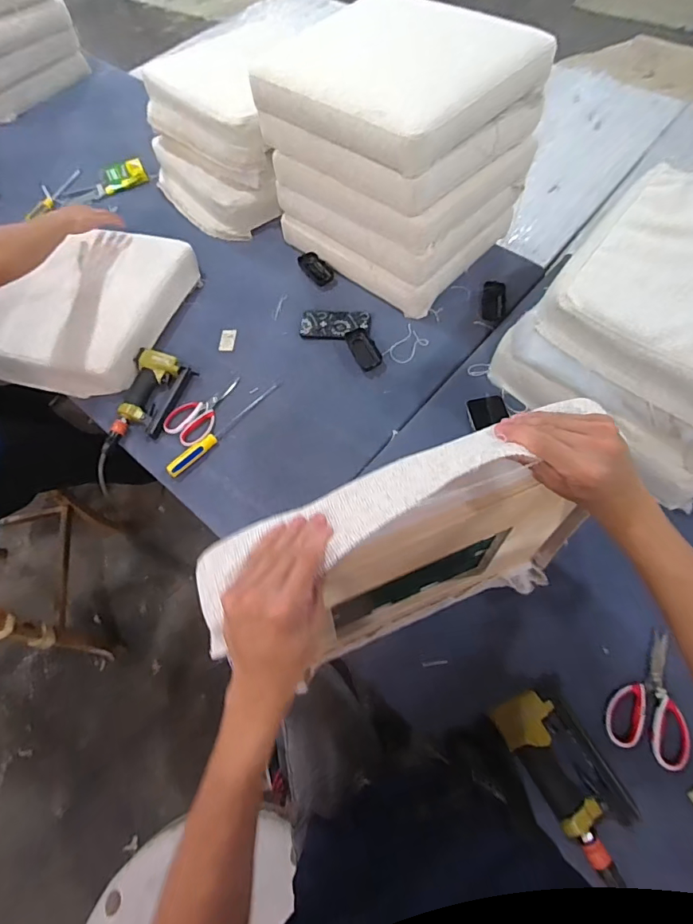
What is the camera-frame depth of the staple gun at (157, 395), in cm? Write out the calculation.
Edge pixels: (169, 354), (117, 442)
Real size across the line of sight: about 22.1 cm
Apparent size = sqrt((169 - 117)^2 + (442 - 354)^2) = 102 px
Focal length: about 460 px
Distance = focal length * real size / apparent size = 460 * 22.1 / 102 = 99.7 cm
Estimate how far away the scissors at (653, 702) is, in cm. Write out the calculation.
Edge pixels: (654, 633), (684, 769)
Real size across the line of sight: about 21.0 cm
Apparent size = sqrt((684 - 654)^2 + (769 - 633)^2) = 139 px
Distance = focal length * real size / apparent size = 460 * 21.0 / 139 = 69.5 cm
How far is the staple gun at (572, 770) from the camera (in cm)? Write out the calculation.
Edge pixels: (505, 702), (625, 885)
Real size across the line of sight: about 31.6 cm
Apparent size = sqrt((625 - 505)^2 + (885 - 702)^2) = 219 px
Distance = focal length * real size / apparent size = 460 * 31.6 / 219 = 66.4 cm
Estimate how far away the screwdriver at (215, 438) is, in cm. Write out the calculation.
Edge pixels: (169, 474), (277, 383)
Real size across the line of sight: about 29.5 cm
Apparent size = sqrt((277 - 169)^2 + (474 - 383)^2) = 141 px
Distance = focal length * real size / apparent size = 460 * 29.5 / 141 = 96.2 cm
